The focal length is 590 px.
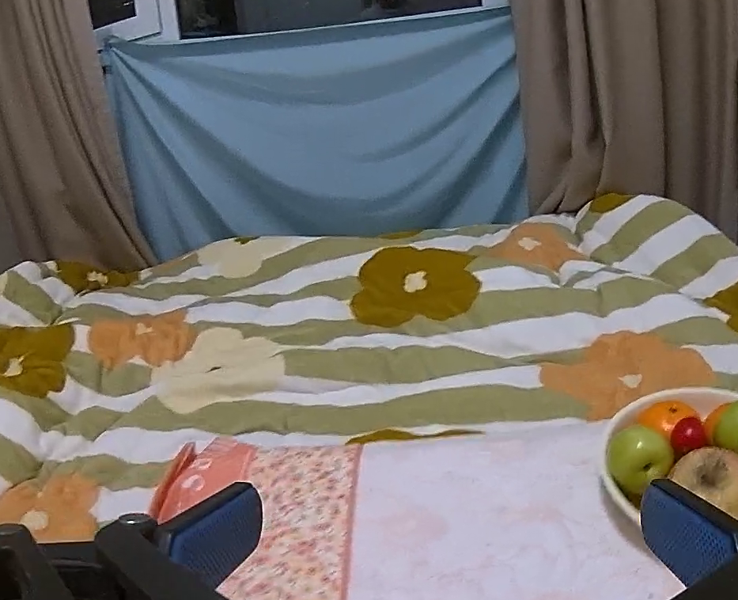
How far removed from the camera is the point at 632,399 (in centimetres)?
80.5

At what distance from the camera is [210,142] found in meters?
1.622

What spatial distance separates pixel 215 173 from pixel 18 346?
78.5cm

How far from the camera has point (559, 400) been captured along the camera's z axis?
0.830m

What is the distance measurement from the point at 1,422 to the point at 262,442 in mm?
496

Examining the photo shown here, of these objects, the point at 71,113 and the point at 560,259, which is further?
the point at 71,113

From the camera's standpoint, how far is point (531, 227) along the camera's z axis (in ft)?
4.553

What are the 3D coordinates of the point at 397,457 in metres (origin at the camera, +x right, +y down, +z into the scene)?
(0.025, 0.144, 0.529)

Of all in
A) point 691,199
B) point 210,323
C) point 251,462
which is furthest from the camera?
point 691,199

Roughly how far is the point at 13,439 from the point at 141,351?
317 mm

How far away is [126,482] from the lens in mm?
848

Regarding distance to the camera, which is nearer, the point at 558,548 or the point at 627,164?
the point at 558,548

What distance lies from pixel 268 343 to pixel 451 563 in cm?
72.5

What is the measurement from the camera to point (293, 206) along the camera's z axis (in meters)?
1.695

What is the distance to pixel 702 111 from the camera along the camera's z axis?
4.452 feet

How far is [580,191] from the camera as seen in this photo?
1.396 m

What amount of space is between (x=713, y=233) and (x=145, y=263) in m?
1.495

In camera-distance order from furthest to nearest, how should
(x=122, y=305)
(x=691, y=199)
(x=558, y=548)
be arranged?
(x=691, y=199) > (x=122, y=305) > (x=558, y=548)

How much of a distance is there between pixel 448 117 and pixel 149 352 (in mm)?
1009

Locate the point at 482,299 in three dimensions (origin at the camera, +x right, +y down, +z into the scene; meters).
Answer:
(0.203, -0.001, 1.052)

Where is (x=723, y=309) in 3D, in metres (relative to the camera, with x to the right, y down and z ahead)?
(0.669, 0.008, 0.978)

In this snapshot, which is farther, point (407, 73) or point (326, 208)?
point (326, 208)

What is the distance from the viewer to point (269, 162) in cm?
164.7
